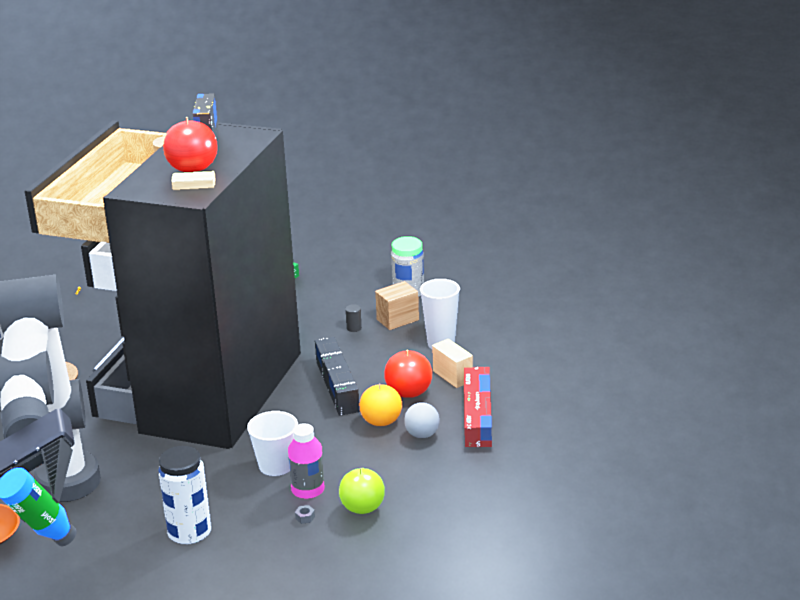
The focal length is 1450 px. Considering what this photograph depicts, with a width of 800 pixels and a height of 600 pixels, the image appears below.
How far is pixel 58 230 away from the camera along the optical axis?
226.9 cm

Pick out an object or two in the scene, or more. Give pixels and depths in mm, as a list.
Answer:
- nut (304, 514): 2184 mm
- cup (272, 441): 2247 mm

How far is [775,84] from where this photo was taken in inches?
143.69

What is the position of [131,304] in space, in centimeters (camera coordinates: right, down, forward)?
(-42.2, 0.7, 227.7)

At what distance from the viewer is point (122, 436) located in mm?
2403

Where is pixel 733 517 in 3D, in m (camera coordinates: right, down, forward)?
(0.498, 0.325, 2.164)

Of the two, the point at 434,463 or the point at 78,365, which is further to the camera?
the point at 78,365

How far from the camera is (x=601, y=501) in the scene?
86.92 inches

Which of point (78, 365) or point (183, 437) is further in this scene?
point (78, 365)

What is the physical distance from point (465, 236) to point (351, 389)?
67.1 cm

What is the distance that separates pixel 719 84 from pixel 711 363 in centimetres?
133.2

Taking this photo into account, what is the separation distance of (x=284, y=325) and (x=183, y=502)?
0.492m

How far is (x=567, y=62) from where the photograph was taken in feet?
12.581

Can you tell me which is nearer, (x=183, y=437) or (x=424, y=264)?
(x=183, y=437)

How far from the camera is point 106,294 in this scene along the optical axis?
111.22 inches

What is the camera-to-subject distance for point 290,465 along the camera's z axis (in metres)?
2.225

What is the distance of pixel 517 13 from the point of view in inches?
165.06

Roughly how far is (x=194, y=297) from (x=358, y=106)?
1485mm
